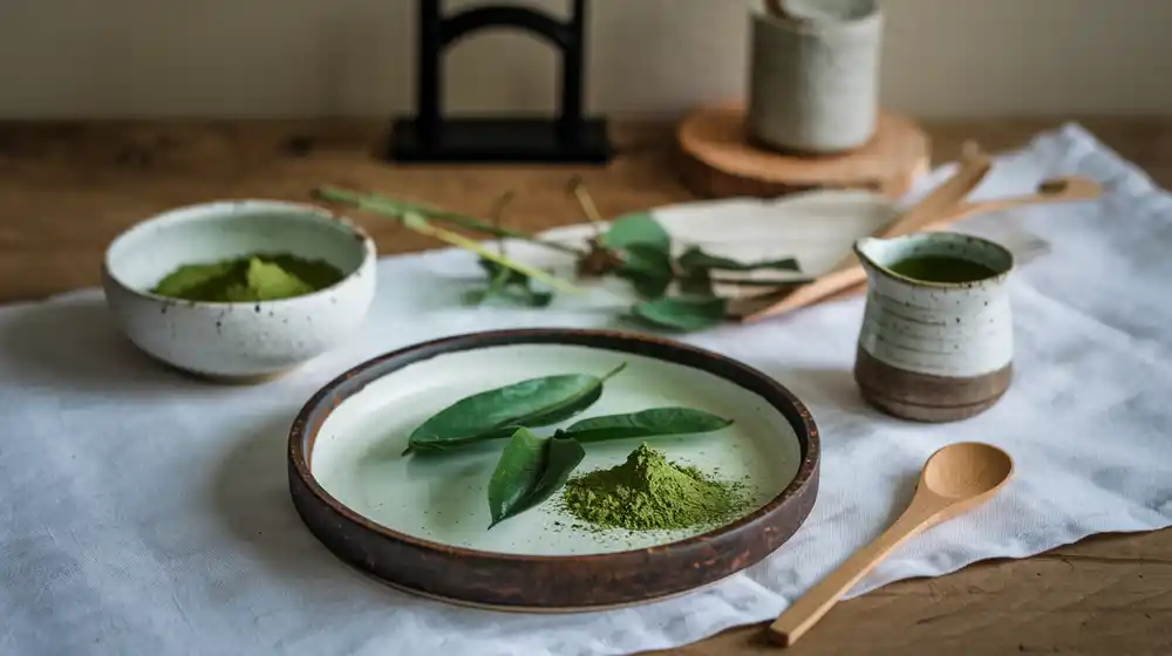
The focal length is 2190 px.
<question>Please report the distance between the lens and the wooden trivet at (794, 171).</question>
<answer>About 1.250 meters.</answer>
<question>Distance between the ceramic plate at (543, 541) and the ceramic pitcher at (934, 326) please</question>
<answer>0.210 meters or so.</answer>
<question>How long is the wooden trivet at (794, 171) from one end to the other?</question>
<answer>0.143 meters or so.</answer>
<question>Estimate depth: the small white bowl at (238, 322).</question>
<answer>Estimated at 0.982 meters.</answer>
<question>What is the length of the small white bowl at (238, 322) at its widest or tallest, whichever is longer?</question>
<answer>Roughly 0.123 meters at its longest.</answer>
